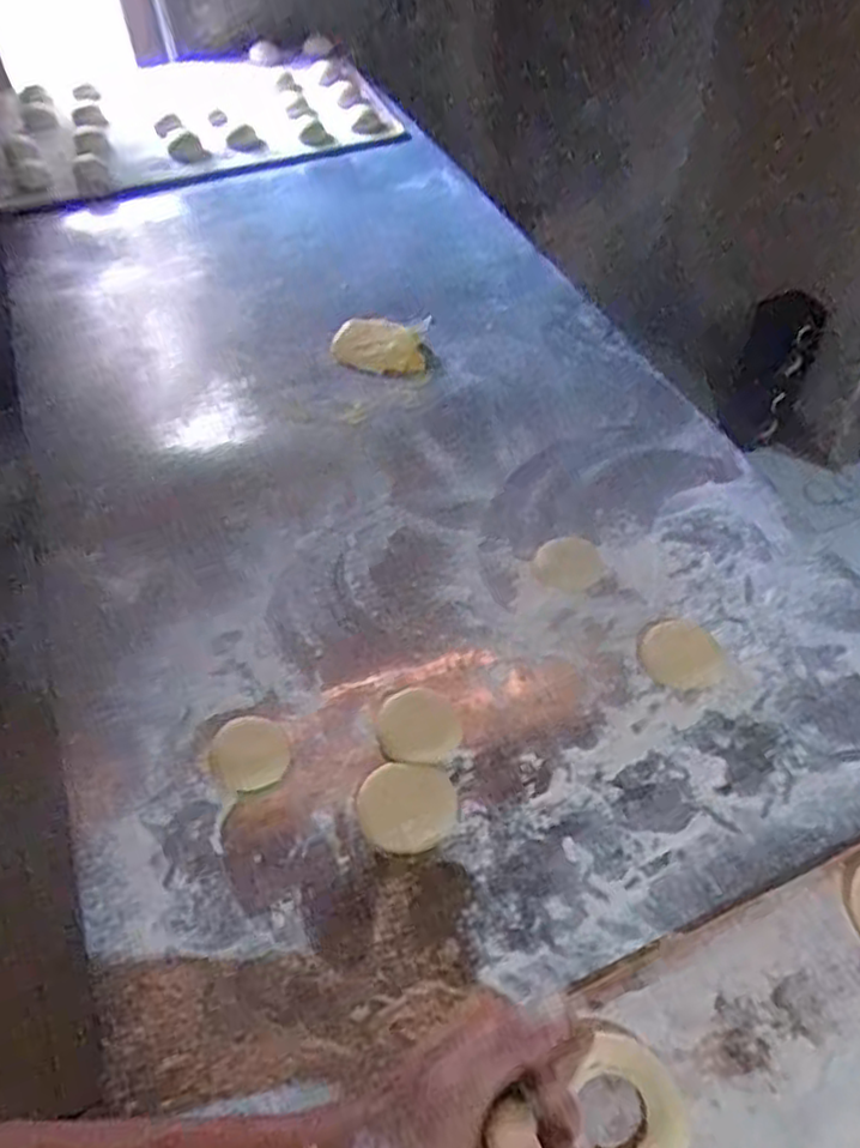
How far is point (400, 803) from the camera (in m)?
0.552
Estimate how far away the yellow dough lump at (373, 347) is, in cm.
88.4
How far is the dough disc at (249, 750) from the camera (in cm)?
57.7
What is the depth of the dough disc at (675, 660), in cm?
62.3
